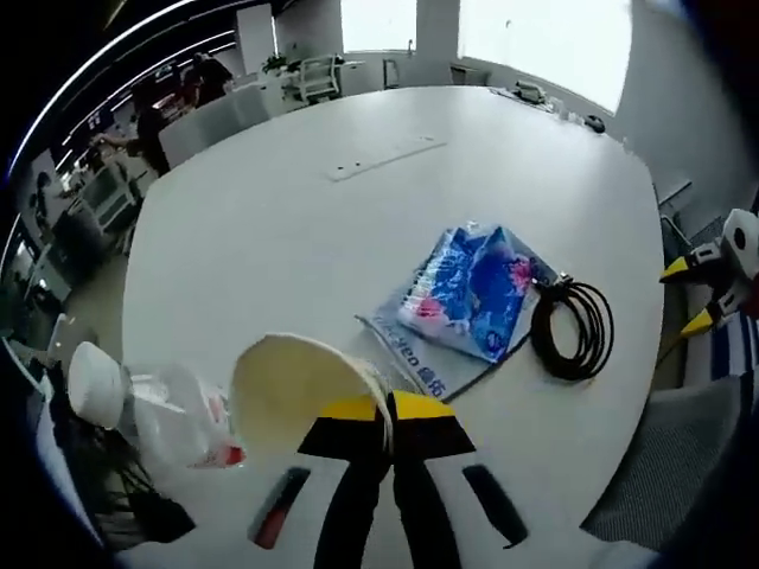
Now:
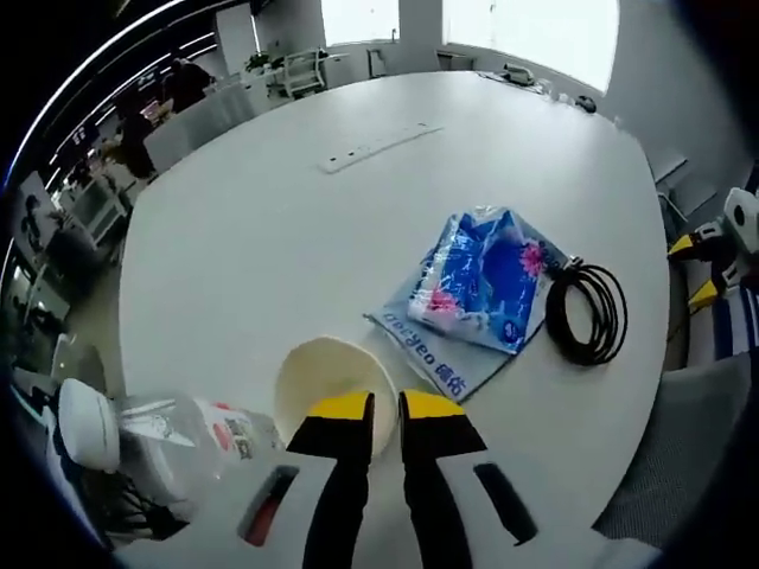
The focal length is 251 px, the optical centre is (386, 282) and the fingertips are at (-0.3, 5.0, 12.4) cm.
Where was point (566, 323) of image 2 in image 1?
[550, 337]
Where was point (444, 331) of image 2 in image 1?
[429, 336]
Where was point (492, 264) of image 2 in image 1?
[480, 277]
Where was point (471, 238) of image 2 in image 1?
[463, 252]
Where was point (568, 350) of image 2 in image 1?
[552, 364]
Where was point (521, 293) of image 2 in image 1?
[507, 306]
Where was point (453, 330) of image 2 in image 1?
[438, 336]
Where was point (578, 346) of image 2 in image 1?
[562, 361]
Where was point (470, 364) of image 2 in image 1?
[452, 369]
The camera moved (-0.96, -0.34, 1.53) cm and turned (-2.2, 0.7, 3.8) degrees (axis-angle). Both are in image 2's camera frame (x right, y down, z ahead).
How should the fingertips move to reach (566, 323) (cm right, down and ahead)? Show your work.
Match in image 1: (550, 337)
Lens distortion: too large to triangulate
Estimated depth ≈ 19.0 cm
Right of the camera ≈ 16.9 cm
Down from the camera ≈ 3.8 cm
From the fingertips = (right, down, depth) - fingertips = (16.9, 3.8, 19.0) - (-0.3, 5.0, 12.4) = (17.2, -1.2, 6.6) cm
Between the fingers? no
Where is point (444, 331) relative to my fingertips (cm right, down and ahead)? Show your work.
Match in image 1: (429, 336)
Lens distortion: small
With the camera's turn undone = (429, 336) rotated by (2.2, -0.7, -3.8) degrees = (429, 323)
Disparity in x = 429 - 444 = -15 px
Pixels from centre = 429 - 386 = 43 px
Depth = (focal length · move right - pixels from centre · move ahead) / disparity = (251 · (-0.96) - 43 · 1.53) / (-15) = (-240.96 - 65.79) / (-15) = -306.75 / (-15) = 20.4 cm
Right of the camera = (x - centre x) · depth / focal length = (444 - 386) · 20.4 / 251 = 4.7 cm
Down from the camera = (y - centre y) · depth / focal length = (331 - 282) · 20.4 / 251 = 4.0 cm
From the fingertips = (right, down, depth) - fingertips = (4.7, 4.0, 20.4) - (-0.3, 5.0, 12.4) = (5.0, -1.0, 8.0) cm
Between the fingers? no
